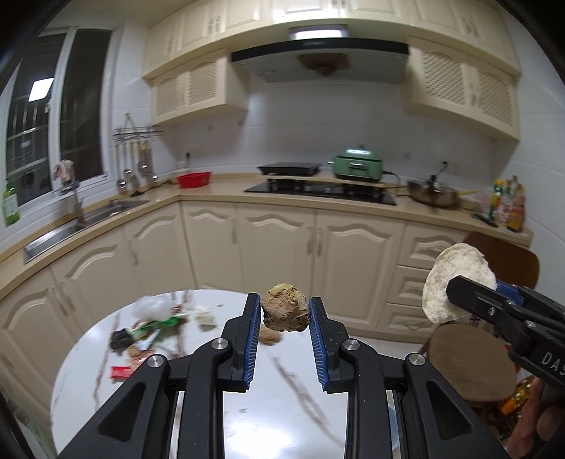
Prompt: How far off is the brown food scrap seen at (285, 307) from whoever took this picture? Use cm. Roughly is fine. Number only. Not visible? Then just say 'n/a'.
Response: 12

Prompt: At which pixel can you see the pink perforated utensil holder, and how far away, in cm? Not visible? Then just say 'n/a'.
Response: n/a

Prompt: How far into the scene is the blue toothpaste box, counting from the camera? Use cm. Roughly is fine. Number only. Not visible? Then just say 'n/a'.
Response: n/a

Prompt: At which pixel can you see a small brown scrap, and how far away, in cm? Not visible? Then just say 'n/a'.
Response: (270, 337), 38 cm

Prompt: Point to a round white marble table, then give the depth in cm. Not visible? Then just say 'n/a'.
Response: (283, 406), 25 cm

